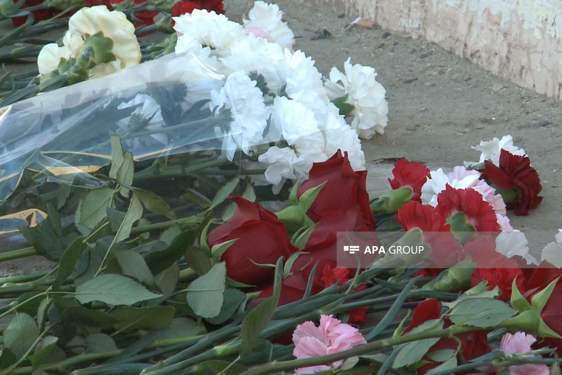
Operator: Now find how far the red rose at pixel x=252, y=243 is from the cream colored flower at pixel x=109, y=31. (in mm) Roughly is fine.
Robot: 322 millimeters.
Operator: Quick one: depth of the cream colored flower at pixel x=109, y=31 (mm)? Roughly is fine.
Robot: 802 millimeters.
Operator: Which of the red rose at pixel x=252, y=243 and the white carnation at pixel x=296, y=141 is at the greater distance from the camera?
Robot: The white carnation.
